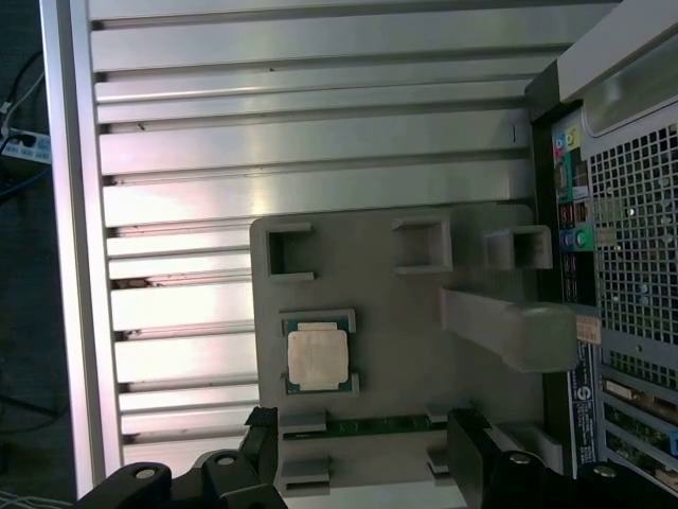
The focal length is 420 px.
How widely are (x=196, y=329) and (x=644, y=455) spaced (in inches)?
12.07

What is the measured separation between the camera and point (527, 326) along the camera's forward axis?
180 mm

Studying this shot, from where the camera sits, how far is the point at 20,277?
111.6cm

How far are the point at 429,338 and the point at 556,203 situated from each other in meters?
0.138

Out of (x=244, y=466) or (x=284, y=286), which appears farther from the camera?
(x=284, y=286)

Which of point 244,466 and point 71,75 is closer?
point 244,466

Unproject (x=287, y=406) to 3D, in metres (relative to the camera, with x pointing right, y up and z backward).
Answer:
(-0.038, -0.110, -0.313)

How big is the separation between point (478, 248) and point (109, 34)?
0.326m

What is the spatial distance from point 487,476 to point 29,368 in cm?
136.2

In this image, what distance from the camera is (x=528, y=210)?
32.1cm

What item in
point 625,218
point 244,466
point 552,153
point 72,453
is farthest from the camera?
point 72,453

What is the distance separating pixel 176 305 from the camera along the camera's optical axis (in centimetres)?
31.9

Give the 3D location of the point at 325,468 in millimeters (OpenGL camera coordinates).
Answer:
(-9, -151, -301)

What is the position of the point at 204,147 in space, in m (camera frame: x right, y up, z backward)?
(-0.102, 0.085, -0.320)

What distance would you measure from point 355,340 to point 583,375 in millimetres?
169

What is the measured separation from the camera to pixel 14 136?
1.085 meters

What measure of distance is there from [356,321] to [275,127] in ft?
0.526

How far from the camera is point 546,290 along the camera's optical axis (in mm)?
313

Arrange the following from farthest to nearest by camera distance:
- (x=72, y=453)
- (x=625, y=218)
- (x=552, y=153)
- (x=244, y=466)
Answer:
(x=72, y=453)
(x=552, y=153)
(x=625, y=218)
(x=244, y=466)

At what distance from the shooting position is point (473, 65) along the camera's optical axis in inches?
12.80

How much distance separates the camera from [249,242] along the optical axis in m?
0.316

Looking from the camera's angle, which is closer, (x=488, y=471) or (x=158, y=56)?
(x=488, y=471)

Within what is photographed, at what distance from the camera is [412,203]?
1.061 feet
